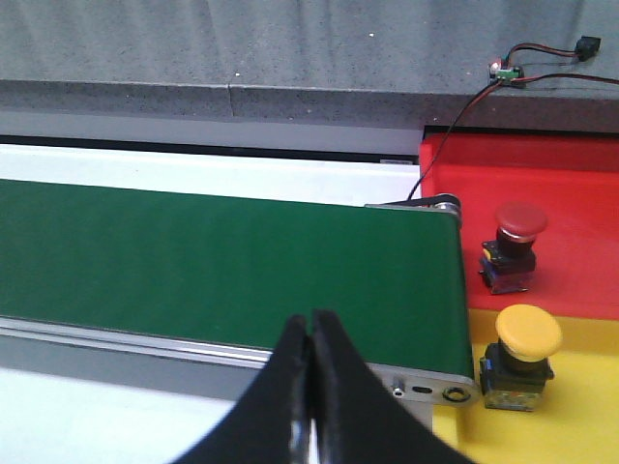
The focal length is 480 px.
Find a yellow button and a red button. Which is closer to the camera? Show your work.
Yellow button: at (532, 335), depth ≈ 28.8 cm
Red button: at (523, 219), depth ≈ 36.7 cm
Compare the depths: 28.8 < 36.7
Closer to the camera: yellow button
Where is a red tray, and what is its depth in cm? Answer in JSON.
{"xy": [562, 174], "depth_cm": 53.0}
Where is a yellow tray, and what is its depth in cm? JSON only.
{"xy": [573, 427], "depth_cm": 32.1}
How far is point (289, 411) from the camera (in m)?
0.073
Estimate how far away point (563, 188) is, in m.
0.515
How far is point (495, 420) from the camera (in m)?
0.328
